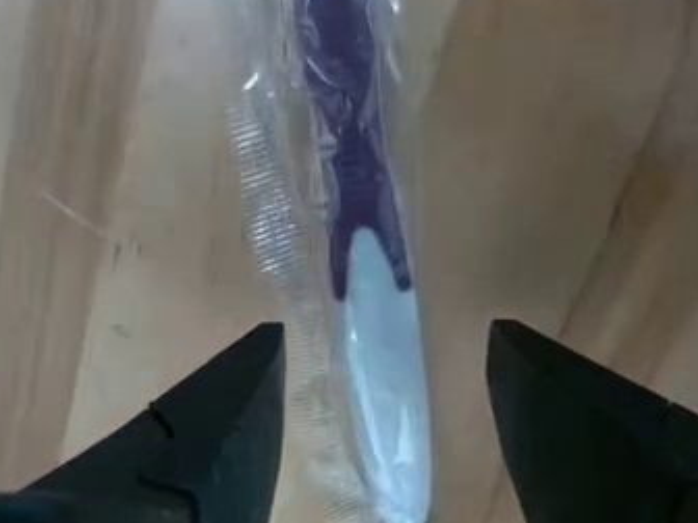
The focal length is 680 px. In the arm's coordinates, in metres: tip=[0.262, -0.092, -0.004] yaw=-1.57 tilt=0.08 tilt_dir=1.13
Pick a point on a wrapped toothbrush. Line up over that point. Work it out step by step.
Wrapped toothbrush: pixel (362, 268)
Spot straight below the gripper: (401, 349)
Offset right in the image ≈ -0.007 m
Offset up in the image ≈ 0.014 m
Image right, in the arm's axes = (cos(yaw), sin(yaw)) = (cos(-1.57), sin(-1.57)) = (0.001, -1.000)
Image up, in the arm's axes = (-sin(yaw), cos(yaw)) = (1.000, 0.001)
Move = offset right × image right + offset up × image up = -0.007 × (0.001, -1.000) + 0.014 × (1.000, 0.001) = (0.014, 0.007) m
Goal = tip + move = (0.262, -0.092) + (0.014, 0.007) = (0.276, -0.085) m
Length of the move = √(0.014² + 0.007²) = 0.016 m
Lined up to begin with (within 0.02 m)? 0.016 < 0.02, so yes
